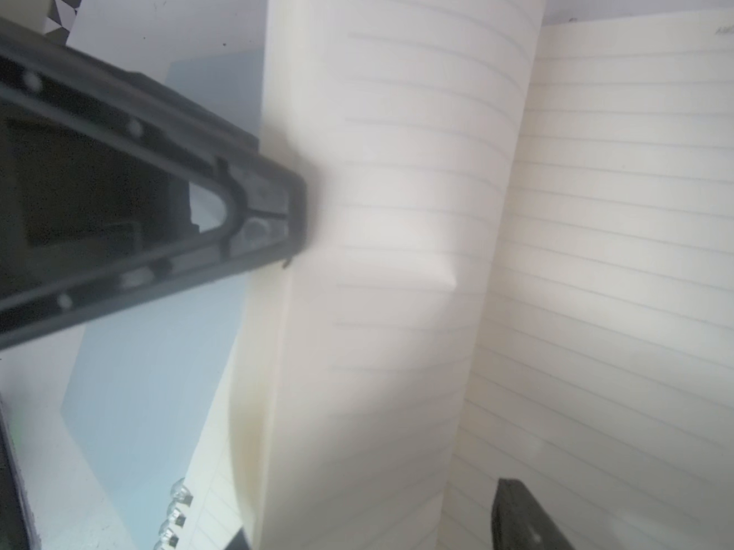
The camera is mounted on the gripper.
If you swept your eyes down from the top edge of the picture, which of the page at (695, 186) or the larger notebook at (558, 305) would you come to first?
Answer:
the page
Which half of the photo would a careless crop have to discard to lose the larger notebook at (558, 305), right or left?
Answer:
right
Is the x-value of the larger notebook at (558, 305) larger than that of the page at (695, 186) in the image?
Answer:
no
